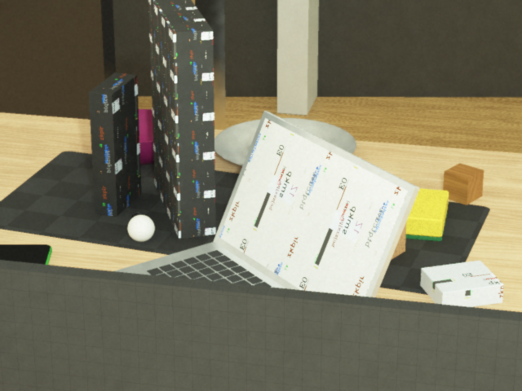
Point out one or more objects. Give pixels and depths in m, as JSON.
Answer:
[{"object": "bulb", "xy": [140, 227], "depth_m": 1.977}, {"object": "sponge", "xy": [427, 215], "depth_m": 2.001}]

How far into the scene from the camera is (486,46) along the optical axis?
474.4 centimetres

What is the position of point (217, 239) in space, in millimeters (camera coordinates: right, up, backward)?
(-60, -61, -1968)

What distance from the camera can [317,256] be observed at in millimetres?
1810

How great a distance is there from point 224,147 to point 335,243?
536 mm

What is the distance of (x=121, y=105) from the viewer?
2.04 meters

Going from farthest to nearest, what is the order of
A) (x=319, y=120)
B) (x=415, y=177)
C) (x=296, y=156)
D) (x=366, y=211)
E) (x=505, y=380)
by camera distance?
(x=319, y=120), (x=415, y=177), (x=296, y=156), (x=366, y=211), (x=505, y=380)

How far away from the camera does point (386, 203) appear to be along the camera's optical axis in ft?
5.70

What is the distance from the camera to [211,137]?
195.6cm

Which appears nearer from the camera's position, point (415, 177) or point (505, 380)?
point (505, 380)

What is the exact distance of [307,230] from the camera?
1.83 meters

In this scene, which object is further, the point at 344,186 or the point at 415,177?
the point at 415,177

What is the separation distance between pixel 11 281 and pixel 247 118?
3.10 metres

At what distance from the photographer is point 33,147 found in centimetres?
232.4

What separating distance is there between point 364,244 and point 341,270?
0.05m

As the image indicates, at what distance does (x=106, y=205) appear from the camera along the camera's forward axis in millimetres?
2074

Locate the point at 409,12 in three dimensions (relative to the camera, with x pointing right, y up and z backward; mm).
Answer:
(488, 604, -4698)

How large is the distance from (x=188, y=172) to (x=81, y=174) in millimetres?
309
